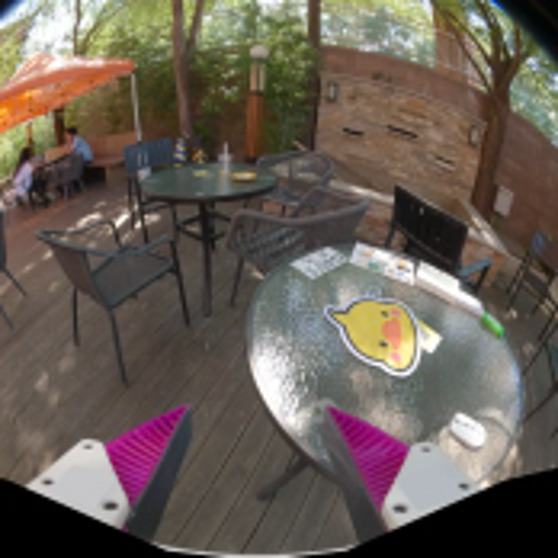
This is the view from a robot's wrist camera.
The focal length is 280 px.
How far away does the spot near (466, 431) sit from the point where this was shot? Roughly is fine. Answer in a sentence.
Seen from the camera, the spot near (466, 431) lies at a depth of 0.38 m.
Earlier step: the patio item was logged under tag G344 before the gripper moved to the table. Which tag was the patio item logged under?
The patio item was logged under tag G344.
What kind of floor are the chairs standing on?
Grey-brown wooden planks
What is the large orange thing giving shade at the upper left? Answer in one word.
Umbrella
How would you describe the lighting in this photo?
Bright daylight with dappled shade
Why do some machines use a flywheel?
A flywheel stores rotational energy and helps keep the machine's speed steady.
